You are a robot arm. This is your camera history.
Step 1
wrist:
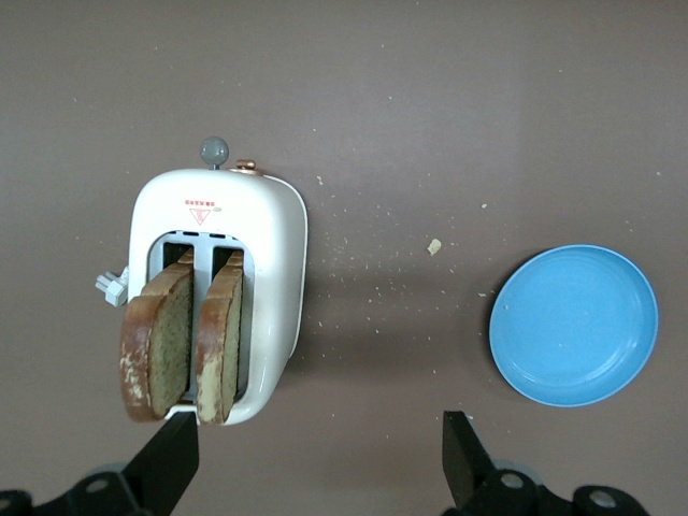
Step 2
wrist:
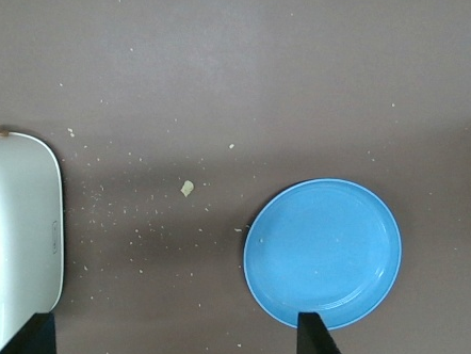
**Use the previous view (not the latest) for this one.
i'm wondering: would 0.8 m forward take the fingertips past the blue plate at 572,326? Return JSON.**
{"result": true}

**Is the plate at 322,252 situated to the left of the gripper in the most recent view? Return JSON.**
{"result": false}

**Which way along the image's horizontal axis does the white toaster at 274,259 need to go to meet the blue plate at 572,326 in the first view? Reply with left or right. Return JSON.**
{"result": "right"}

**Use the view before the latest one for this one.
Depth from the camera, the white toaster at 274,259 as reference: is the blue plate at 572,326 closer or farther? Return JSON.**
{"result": "farther"}

